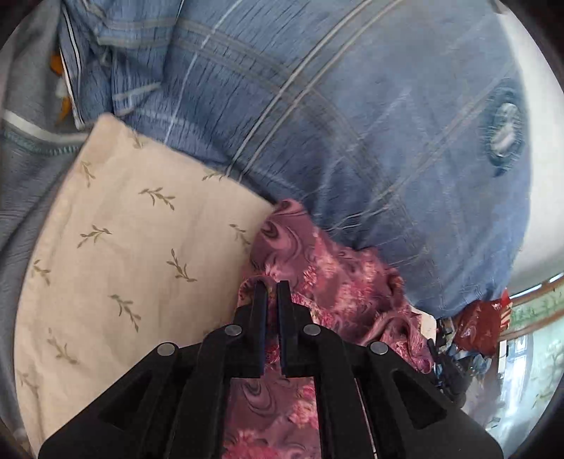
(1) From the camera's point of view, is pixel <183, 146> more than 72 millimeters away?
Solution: Yes.
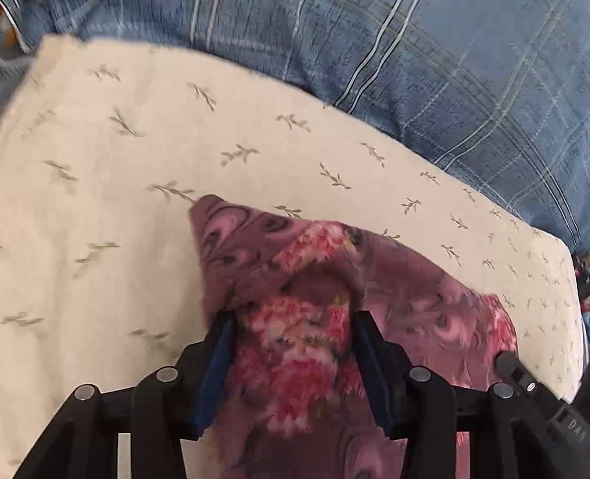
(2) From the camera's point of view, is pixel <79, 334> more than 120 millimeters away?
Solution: No.
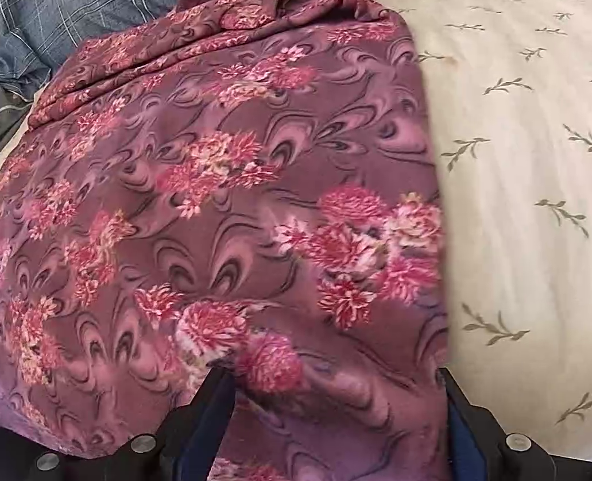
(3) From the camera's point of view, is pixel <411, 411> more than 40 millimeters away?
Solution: Yes.
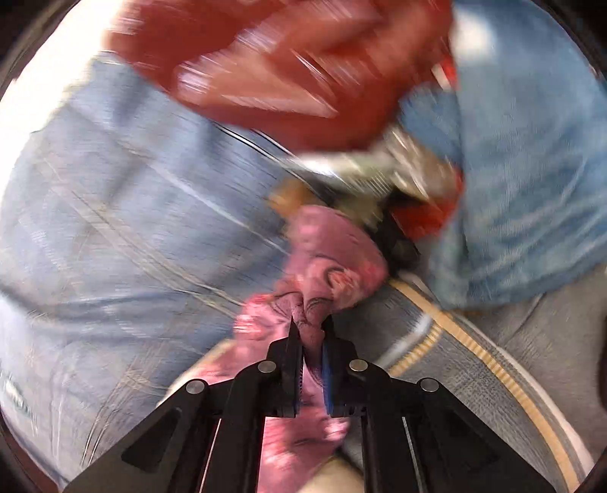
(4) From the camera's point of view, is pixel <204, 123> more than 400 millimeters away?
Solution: No.
